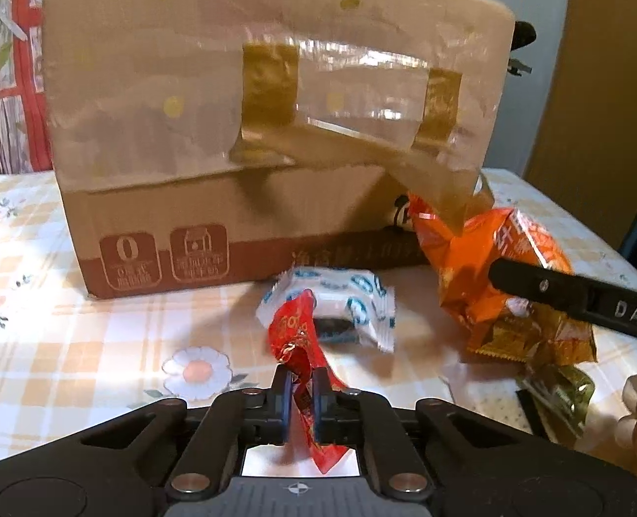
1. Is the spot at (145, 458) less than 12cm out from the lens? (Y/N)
Y.
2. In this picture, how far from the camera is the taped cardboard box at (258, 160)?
About 19.8cm.
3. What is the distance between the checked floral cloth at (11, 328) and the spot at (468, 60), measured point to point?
About 35.6cm.
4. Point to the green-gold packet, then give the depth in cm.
(564, 392), 18.8cm
